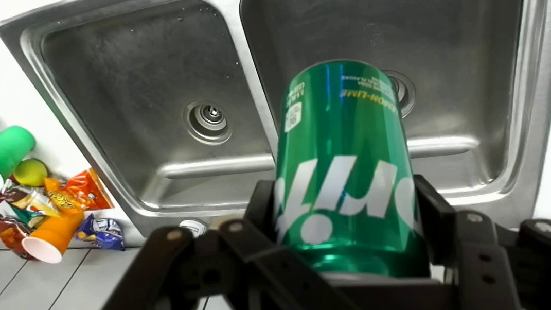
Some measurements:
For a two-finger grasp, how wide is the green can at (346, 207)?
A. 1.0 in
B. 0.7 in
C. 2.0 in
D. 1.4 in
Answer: C
